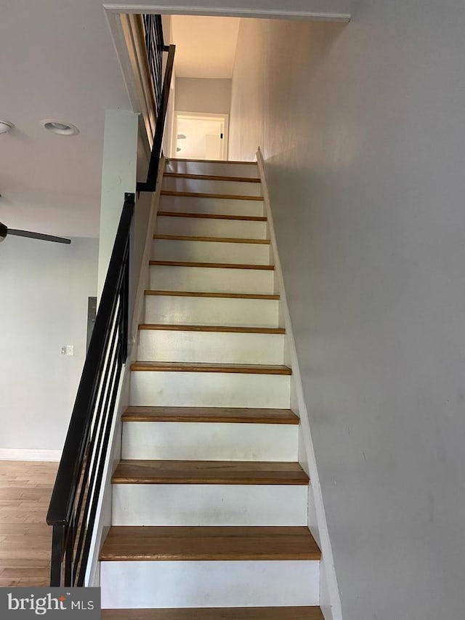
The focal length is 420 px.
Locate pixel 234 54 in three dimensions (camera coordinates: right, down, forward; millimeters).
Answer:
(28, -3868, 6297)

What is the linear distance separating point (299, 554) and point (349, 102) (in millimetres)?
1542

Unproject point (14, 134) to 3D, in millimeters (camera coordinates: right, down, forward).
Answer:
(-1089, -877, 2070)

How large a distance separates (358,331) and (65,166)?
2.10 m

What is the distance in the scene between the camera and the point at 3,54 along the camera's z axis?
1.47 meters

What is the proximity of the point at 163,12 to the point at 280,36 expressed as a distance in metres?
1.98

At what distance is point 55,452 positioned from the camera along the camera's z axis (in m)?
4.62

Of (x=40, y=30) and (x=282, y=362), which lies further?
(x=282, y=362)

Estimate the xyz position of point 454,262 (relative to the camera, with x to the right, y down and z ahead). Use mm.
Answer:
(412, -88, 771)

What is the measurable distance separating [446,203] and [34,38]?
1408 millimetres

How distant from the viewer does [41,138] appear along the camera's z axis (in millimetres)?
2117

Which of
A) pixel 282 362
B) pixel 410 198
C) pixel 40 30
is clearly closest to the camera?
pixel 410 198

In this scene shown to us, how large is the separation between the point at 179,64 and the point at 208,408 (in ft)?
20.8

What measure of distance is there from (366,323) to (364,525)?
558 millimetres

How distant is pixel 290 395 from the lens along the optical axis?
2.06 m

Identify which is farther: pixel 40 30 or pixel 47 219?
pixel 47 219

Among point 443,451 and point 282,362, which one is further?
point 282,362

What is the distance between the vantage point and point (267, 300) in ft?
8.23

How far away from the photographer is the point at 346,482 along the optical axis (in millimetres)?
1297

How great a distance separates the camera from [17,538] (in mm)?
2734

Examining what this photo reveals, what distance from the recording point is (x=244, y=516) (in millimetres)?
1624

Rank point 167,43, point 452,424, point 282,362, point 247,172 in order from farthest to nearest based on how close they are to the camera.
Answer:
point 167,43, point 247,172, point 282,362, point 452,424

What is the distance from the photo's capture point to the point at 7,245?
15.4ft
